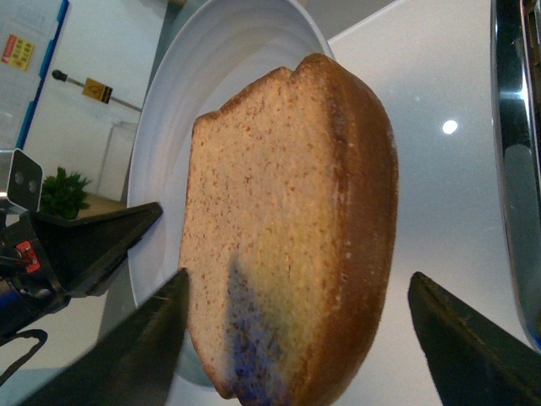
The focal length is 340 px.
**For this image, determine the depth of the point at 303,69.**
The depth of the point at 303,69 is 94 mm.

**Determine whether the bread at 287,220 is positioned at a distance of less than 40 mm from the camera. (yes/no)**
No.

**Depth-wise, which is further back, the point at 461,139 or the point at 319,244?**
From the camera's viewpoint, the farther of the point at 461,139 and the point at 319,244 is the point at 461,139.

**Please identify which of the point at 369,338 and the point at 187,225 is nearest the camera.**
Of the point at 369,338 and the point at 187,225, nearest the camera position is the point at 369,338.

